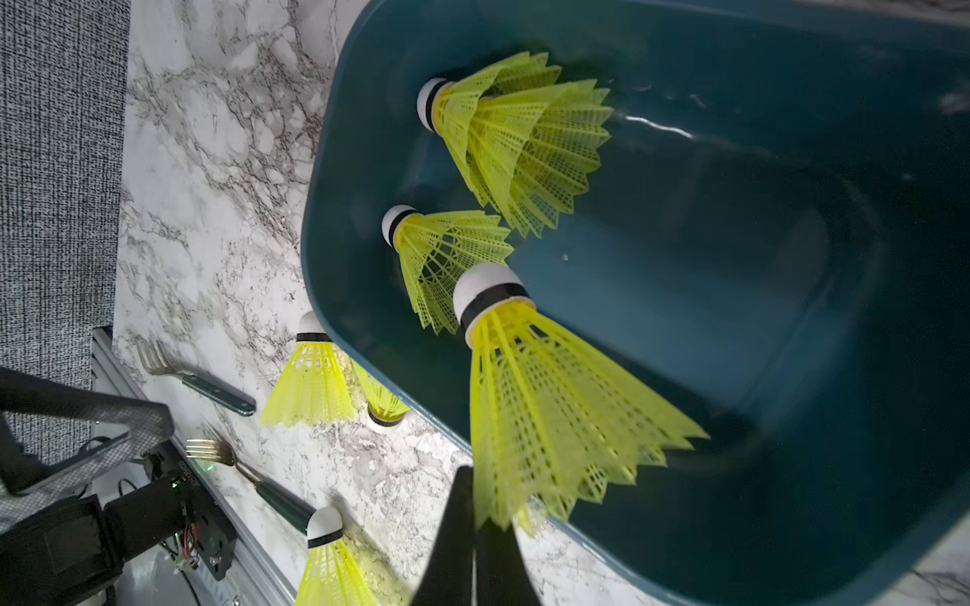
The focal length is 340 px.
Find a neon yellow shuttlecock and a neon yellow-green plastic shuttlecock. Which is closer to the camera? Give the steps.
Neon yellow shuttlecock: pixel (523, 133), depth ≈ 13.1 cm
Neon yellow-green plastic shuttlecock: pixel (331, 584), depth ≈ 25.6 cm
Depths: 13.1 < 25.6
Answer: neon yellow shuttlecock
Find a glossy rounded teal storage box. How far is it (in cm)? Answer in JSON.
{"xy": [756, 259], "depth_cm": 14.3}
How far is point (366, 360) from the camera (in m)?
0.168
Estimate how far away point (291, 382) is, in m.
0.237
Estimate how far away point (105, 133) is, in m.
0.466
